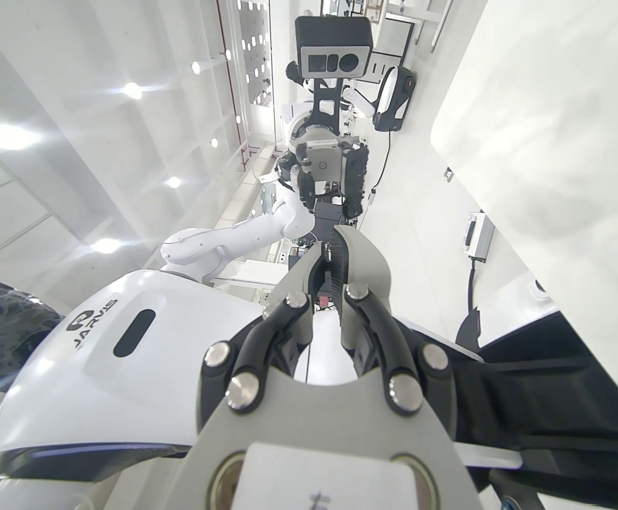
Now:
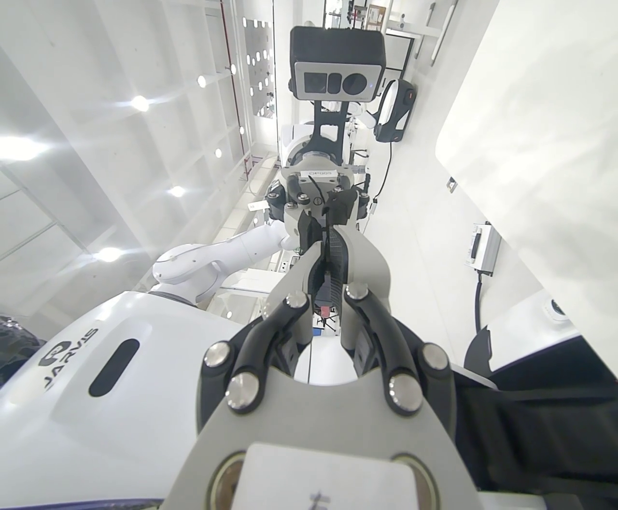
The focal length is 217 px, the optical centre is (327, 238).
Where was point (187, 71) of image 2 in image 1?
[180, 57]
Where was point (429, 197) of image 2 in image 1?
[427, 187]
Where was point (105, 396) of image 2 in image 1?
[128, 356]
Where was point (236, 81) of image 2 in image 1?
[231, 68]
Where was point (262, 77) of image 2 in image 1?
[258, 63]
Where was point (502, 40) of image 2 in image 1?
[493, 28]
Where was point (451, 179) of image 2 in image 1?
[448, 169]
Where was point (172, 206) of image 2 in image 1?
[168, 197]
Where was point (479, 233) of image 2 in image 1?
[473, 221]
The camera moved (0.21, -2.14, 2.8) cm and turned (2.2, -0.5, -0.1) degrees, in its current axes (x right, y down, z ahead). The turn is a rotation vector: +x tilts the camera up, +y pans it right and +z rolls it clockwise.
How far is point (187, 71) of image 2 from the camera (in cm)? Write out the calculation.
Match in image 1: (180, 57)
Lens distortion: small
Without the rotation = (180, 57) rotated by (-2.2, 0.5, 0.1) degrees = (187, 71)
Disparity in x = 187 - 187 = 0 px, too small to triangulate
Depth: about 502.9 cm
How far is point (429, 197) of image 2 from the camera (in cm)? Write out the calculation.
Match in image 1: (427, 187)
Lens distortion: small
Without the rotation = (427, 187) rotated by (-2.2, 0.5, 0.1) degrees = (429, 196)
Disparity in y = 196 - 197 = -1 px, too small to triangulate
Depth: about 187.6 cm
